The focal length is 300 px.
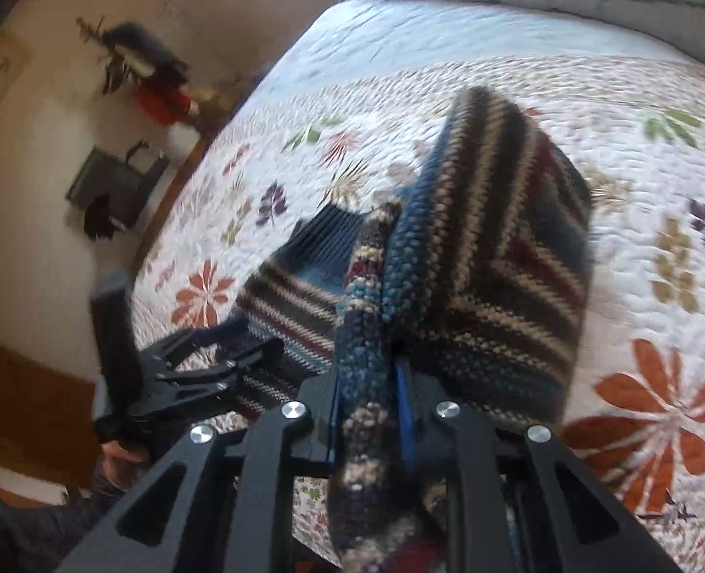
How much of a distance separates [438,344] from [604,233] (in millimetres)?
221

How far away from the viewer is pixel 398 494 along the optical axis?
7.3 centimetres

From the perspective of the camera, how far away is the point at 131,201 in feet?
4.932

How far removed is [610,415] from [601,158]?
0.258 m

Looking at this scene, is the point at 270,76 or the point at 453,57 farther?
the point at 270,76

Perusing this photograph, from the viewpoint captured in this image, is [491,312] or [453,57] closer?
[491,312]

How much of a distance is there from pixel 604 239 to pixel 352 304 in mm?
239

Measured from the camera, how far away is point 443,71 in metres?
0.425

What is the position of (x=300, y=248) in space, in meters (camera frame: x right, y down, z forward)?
(-0.060, -0.043, 0.340)

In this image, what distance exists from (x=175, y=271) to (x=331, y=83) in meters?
0.564

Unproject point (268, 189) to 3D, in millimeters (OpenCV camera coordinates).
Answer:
(-148, -166, 492)

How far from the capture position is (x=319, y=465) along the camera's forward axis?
6.6cm

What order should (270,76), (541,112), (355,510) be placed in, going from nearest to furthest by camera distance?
1. (355,510)
2. (541,112)
3. (270,76)

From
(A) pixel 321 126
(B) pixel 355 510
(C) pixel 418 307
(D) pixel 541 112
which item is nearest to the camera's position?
(B) pixel 355 510

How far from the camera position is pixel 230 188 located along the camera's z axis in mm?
574

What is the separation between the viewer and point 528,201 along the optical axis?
0.131m

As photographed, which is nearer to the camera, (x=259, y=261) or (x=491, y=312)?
(x=491, y=312)

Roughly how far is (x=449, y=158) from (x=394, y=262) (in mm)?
55

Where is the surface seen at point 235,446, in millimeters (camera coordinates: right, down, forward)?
(-32, 43, 68)

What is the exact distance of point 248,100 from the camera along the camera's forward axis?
0.845 m

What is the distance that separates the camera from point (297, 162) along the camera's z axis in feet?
1.602

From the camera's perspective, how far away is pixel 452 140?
0.404 feet

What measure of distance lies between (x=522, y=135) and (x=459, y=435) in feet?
0.500
